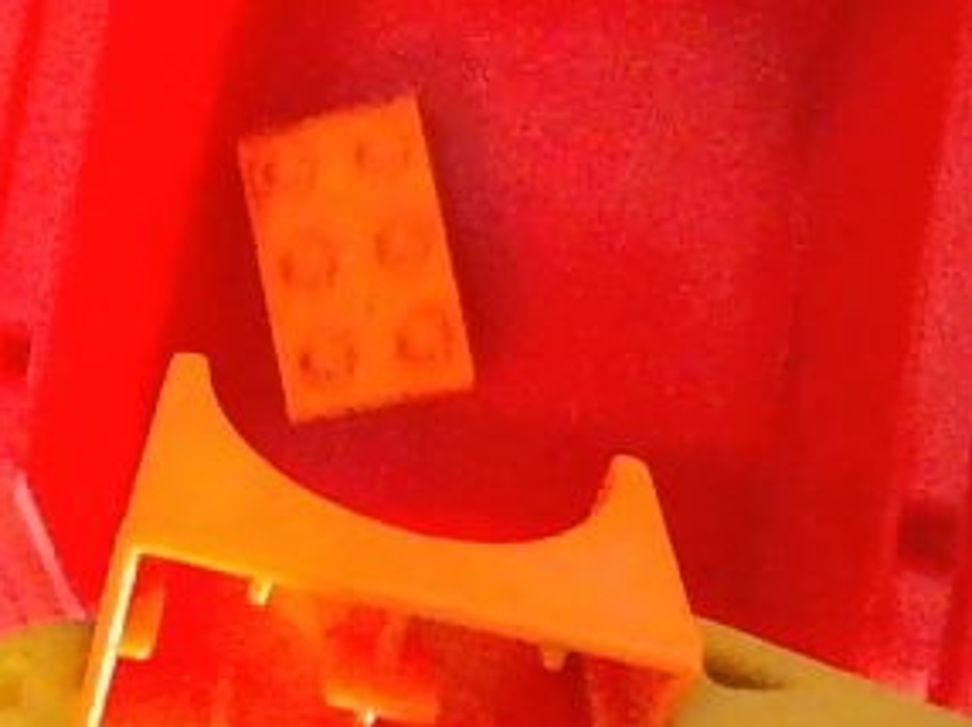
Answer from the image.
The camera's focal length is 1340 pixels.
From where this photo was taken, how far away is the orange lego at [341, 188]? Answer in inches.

I'd estimate 8.7 inches.

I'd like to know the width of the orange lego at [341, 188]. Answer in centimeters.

It's about 3.0 centimeters across.

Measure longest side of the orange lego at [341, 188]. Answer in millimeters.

close to 48 millimeters

